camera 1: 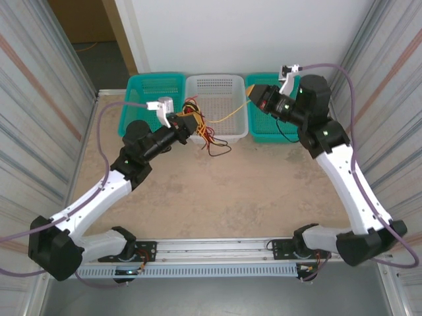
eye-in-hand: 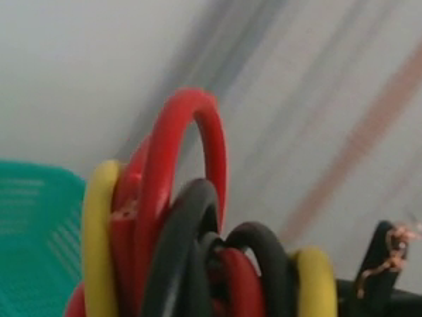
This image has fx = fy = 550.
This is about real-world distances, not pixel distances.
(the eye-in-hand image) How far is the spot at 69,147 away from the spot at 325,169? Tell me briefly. About 0.385 m.
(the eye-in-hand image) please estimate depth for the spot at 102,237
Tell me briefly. 0.066 m or so.
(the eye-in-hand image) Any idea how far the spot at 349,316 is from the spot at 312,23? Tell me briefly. Estimated: 0.775 m.
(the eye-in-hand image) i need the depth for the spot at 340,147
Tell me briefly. Around 0.766 m.
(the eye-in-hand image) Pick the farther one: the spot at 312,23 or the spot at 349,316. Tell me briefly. Farther: the spot at 312,23
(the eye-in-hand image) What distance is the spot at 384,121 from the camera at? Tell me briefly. 0.739 m or so.
